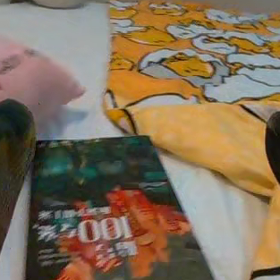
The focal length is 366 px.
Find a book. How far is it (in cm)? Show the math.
Pixel: (111, 234)
Endpoints: (30, 223), (186, 218)
Size in the image = sqrt((186 - 30)^2 + (223 - 218)^2) = 156 px
Physical size ≈ 13.9 cm
Distance from the camera = focal length * physical size / size in the image = 366 * 13.9 / 156 = 32.6 cm
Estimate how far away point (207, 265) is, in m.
0.29
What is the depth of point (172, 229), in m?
0.32
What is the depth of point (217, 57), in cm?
80.1
